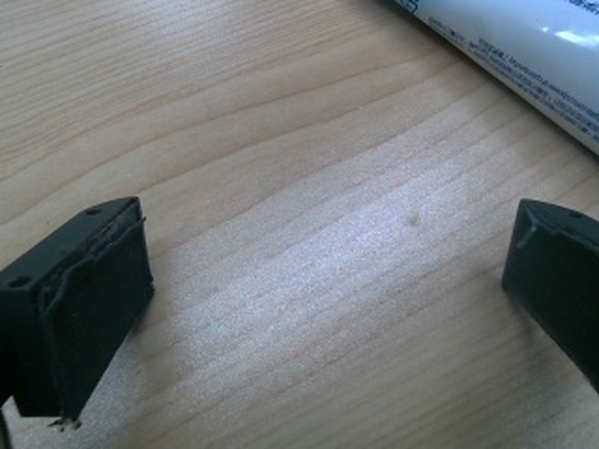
Find the depth of point (511, 178). Answer in a sentence. The depth is 11.6 cm.
Find the depth of point (96, 416). Answer in a sentence. The depth is 9.0 cm.
Find the depth of point (502, 311). Answer in a sentence. The depth is 10.1 cm.
